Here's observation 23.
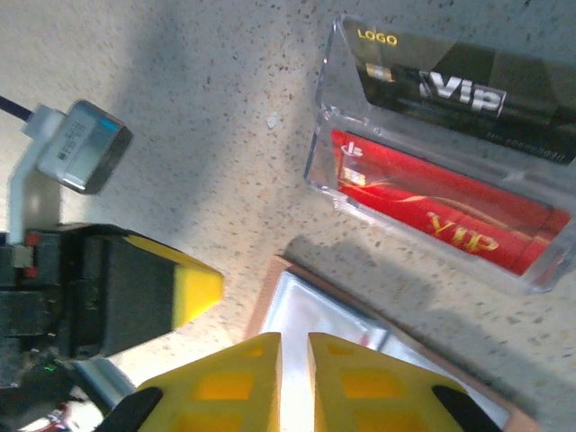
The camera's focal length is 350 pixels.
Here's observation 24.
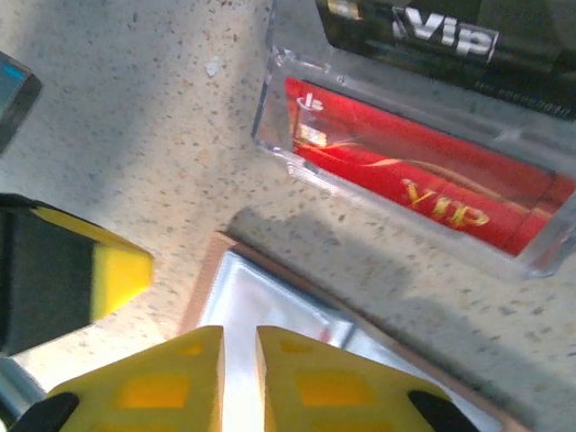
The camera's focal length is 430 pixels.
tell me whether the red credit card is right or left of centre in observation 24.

right

